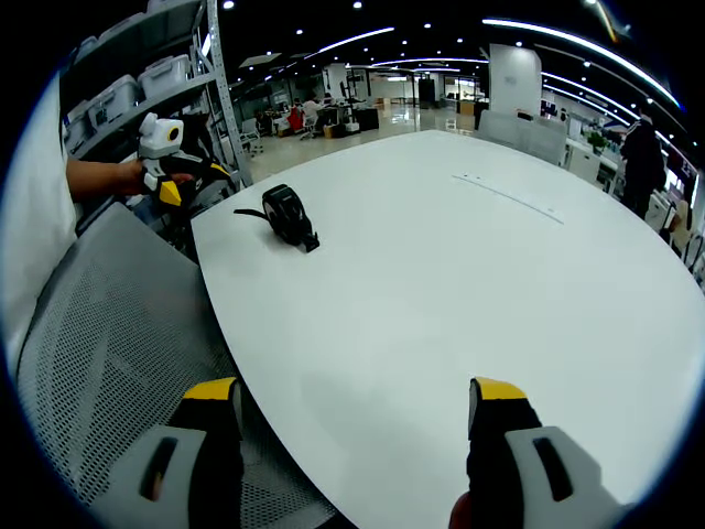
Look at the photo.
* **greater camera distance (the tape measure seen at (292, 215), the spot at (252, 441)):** tape measure seen at (292, 215)
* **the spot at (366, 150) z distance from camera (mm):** 730
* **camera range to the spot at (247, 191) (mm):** 594
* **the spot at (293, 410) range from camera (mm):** 179
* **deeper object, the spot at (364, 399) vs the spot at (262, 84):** spot at (262, 84)
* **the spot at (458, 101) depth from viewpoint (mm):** 4512
